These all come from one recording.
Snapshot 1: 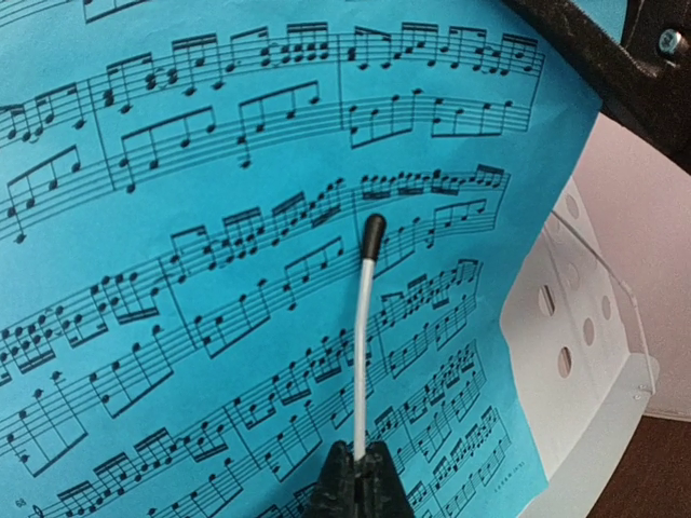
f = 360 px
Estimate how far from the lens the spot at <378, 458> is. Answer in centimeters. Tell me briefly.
About 8.0 cm.
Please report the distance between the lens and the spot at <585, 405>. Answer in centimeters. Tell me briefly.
Around 20.1 cm.
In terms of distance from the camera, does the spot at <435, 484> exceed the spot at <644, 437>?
nope
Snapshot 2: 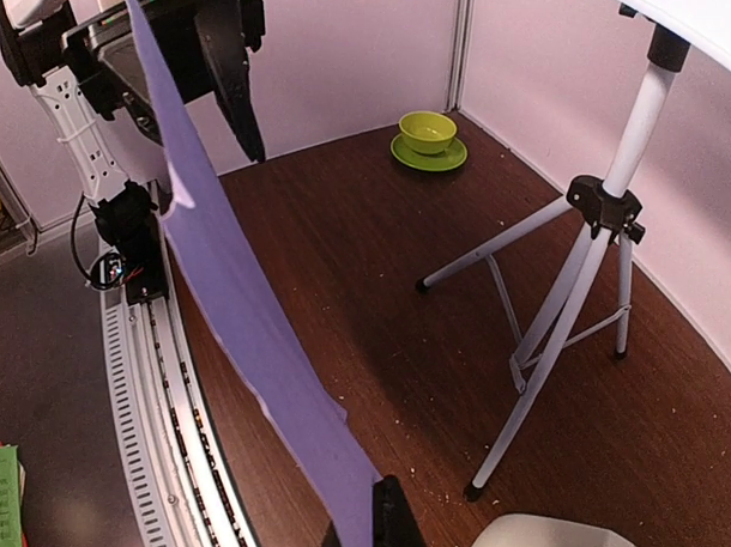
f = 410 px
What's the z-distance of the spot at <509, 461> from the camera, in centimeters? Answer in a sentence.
It's about 41.5 cm away.
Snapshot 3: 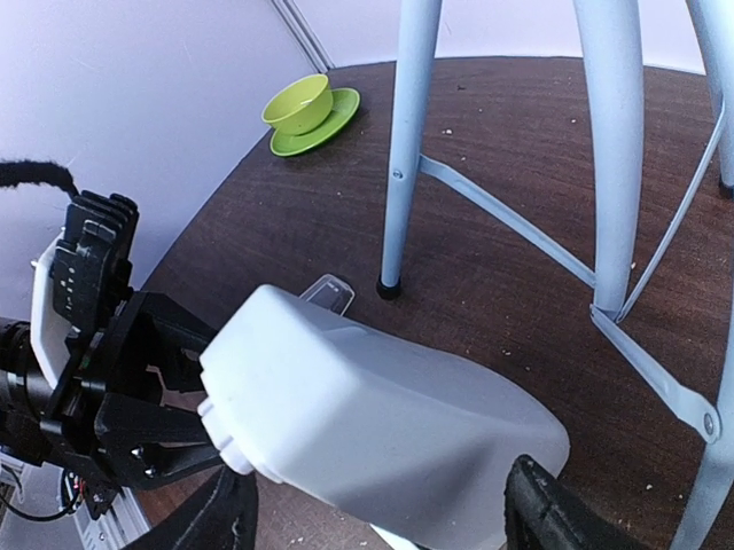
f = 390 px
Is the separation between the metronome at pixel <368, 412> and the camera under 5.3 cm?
nope
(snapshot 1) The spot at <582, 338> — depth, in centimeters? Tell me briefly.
21.0 cm.
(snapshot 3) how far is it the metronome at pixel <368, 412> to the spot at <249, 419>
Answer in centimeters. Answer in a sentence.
That's roughly 2.2 cm.
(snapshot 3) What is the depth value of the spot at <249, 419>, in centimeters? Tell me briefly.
Maybe 6.7 cm.
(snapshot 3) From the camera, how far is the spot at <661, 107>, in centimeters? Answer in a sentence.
It's roughly 29.6 cm from the lens.
